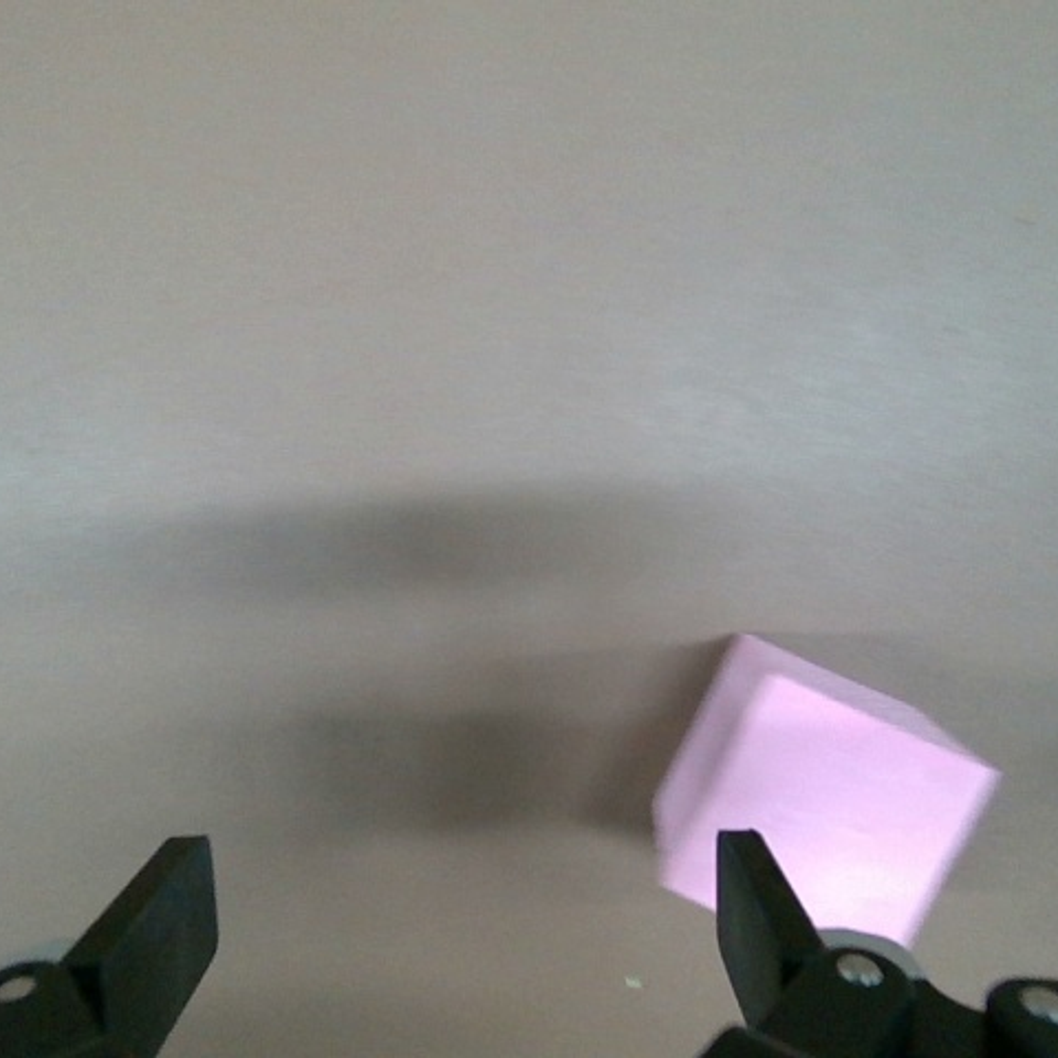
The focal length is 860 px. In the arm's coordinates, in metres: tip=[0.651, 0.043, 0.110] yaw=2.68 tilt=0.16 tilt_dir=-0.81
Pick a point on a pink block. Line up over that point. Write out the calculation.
Pink block: pixel (862, 799)
Spot straight below the gripper: (538, 694)
Offset right in the image ≈ 0.088 m
Offset up in the image ≈ -0.010 m
Image right, in the arm's axes = (cos(yaw), sin(yaw)) = (cos(2.68), sin(2.68)) = (-0.895, 0.445)
Image up, in the arm's axes = (-sin(yaw), cos(yaw)) = (-0.445, -0.895)
Move = offset right × image right + offset up × image up = 0.088 × (-0.895, 0.445) + (-0.010) × (-0.445, -0.895) = (-0.074, 0.048) m
Goal = tip + move = (0.651, 0.043) + (-0.074, 0.048) = (0.577, 0.091) m
Distance to move = √((-0.074)² + 0.048²) = 0.088 m
Lined up before the move (within 0.02 m)? 0.088 ≥ 0.02, so no
